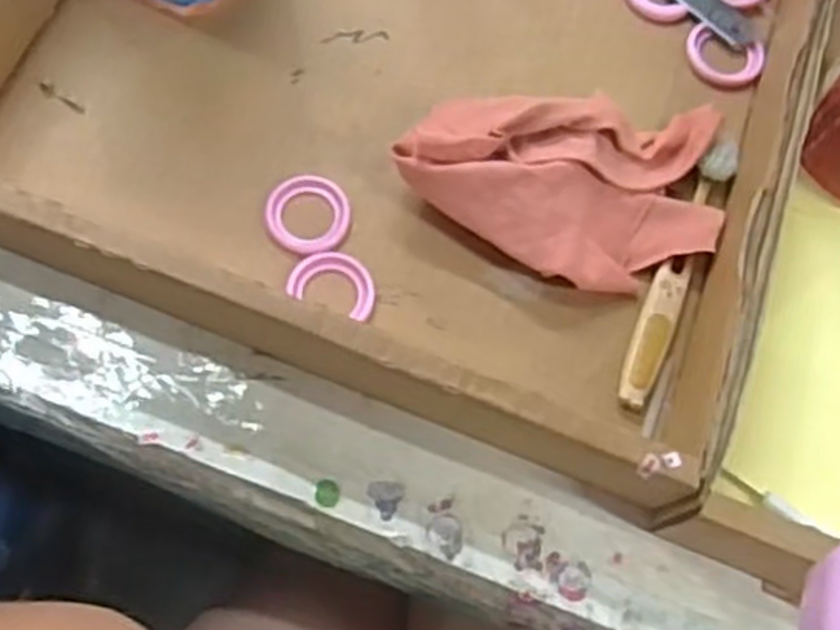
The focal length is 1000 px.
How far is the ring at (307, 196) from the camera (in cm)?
44.7
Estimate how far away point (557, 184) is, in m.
0.415
